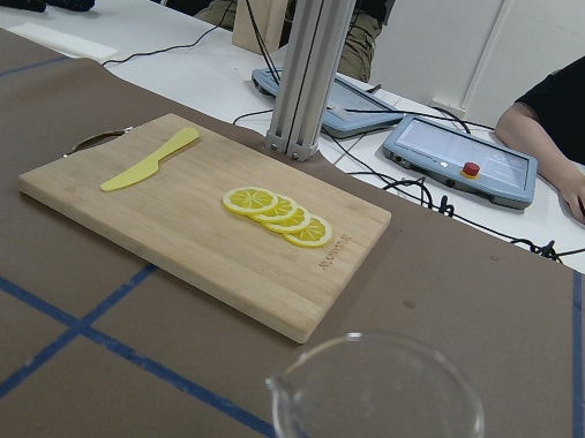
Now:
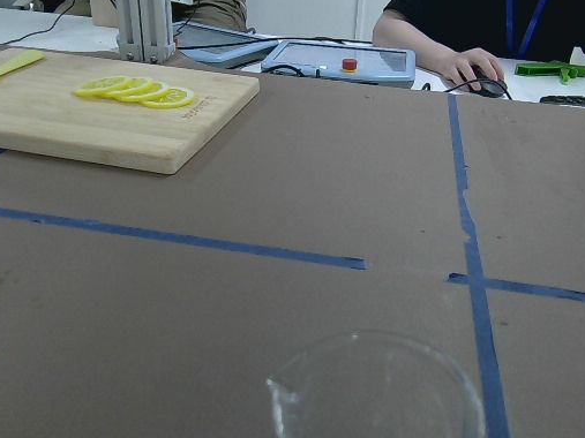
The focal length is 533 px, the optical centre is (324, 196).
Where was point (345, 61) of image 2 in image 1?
[468, 165]
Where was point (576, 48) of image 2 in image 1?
out of view
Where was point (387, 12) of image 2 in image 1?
[518, 105]
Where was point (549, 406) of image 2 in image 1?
out of view
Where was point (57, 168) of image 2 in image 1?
[200, 308]
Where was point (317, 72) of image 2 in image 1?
[437, 169]
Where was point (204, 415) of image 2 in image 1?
out of view
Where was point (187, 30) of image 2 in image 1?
hidden
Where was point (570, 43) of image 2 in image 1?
out of view
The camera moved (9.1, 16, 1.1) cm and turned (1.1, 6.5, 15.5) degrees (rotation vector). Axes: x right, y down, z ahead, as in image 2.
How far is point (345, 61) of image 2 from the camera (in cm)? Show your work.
Same point in image 1: (468, 165)
Lens distortion: small
With the camera's turn undone = (468, 165) rotated by (-1.1, -6.5, -15.5) degrees = (394, 147)
Disparity in y = 147 - 61 = 86 px
Pixels from centre = 147 - 196 = -49 px
Depth = (focal length * move down - pixels from centre * move ahead) / disparity = (533 * 16 - (-49) * 1.1) / 86 = (8528 - (-53.9)) / 86 = 8581.9 / 86 = 99.8 cm
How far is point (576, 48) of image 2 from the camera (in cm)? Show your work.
Same point in image 1: out of view, so can't triangulate
Depth by eye ~ 134.0 cm
